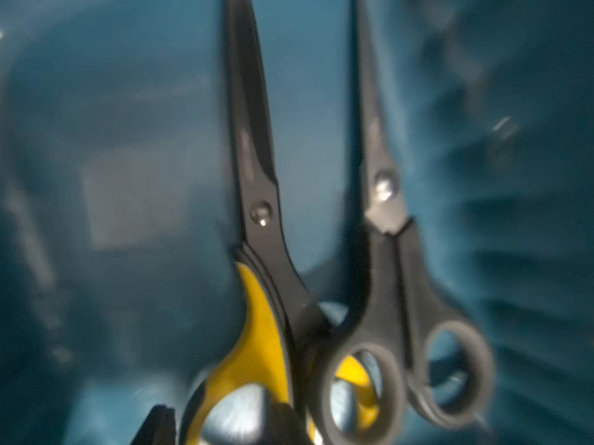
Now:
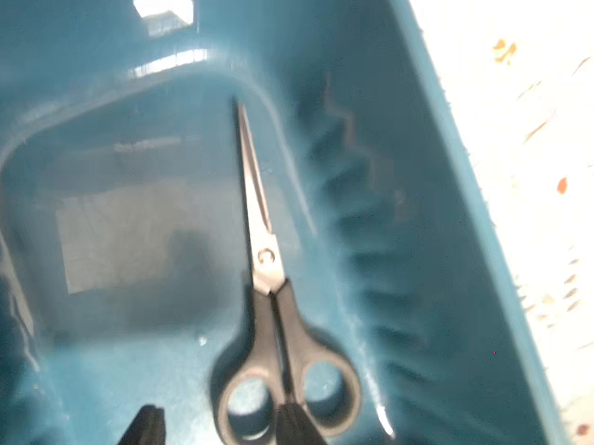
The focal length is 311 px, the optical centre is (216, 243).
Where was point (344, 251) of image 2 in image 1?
[452, 198]
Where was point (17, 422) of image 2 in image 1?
[31, 390]
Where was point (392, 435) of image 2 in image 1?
[488, 435]
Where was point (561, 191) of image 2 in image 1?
out of view
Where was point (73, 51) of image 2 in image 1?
out of view
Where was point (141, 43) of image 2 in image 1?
out of view
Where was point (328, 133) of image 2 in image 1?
[463, 14]
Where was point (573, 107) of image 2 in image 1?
out of view
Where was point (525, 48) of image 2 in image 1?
out of view
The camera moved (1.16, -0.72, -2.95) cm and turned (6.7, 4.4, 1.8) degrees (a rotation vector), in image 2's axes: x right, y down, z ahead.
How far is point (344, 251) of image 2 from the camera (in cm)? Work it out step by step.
In image 1: (452, 198)
Lens distortion: small
Corrected for the turn = (452, 198) rotated by (-6.7, -4.4, -1.8) degrees = (413, 230)
Parallax in x = 413 − 344 = 69 px
Pixels from centre = 413 − 216 = 197 px
Depth = (focal length × move right − pixels from centre × move ahead) / parallax = (311 × 1.16 − 197 × (-2.95)) / 69 = (360.76 − (-581.15)) / 69 = 941.91 / 69 = 13.7 cm
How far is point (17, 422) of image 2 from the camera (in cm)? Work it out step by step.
In image 1: (31, 390)
Lens distortion: small, but non-square pixels can throw off triangulation
Depth by eye ≈ 11.4 cm
